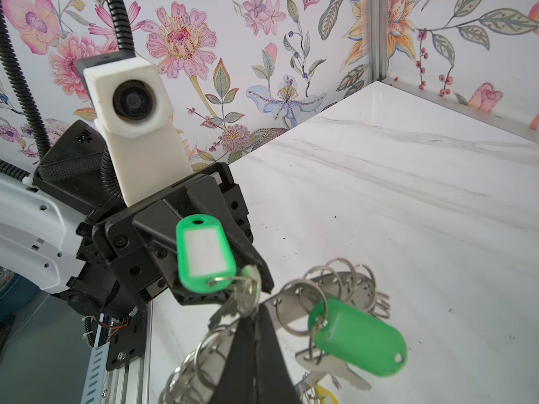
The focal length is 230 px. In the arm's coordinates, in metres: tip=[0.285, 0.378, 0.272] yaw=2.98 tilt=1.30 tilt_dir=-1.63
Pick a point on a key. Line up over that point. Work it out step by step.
Key: pixel (248, 297)
Where the gripper would land: (329, 401)
Offset right in the picture: about 0.002 m
Offset up in the picture: about 0.004 m
Picture right, in the arm's axes = (cos(yaw), sin(yaw)) = (cos(2.98), sin(2.98)) = (-0.987, 0.161)
Picture up, in the arm's axes = (-sin(yaw), cos(yaw)) = (-0.161, -0.987)
Move = offset right * picture right + offset up * picture up = 0.002 * (-0.987, 0.161) + 0.004 * (-0.161, -0.987) = (-0.003, -0.004) m
Target = tip + move = (0.285, 0.378) + (-0.003, -0.004) = (0.282, 0.374) m
Distance to move = sqrt((-0.003)^2 + (-0.004)^2) = 0.005 m
Already lined up (within 0.02 m)? 0.005 < 0.02, so yes
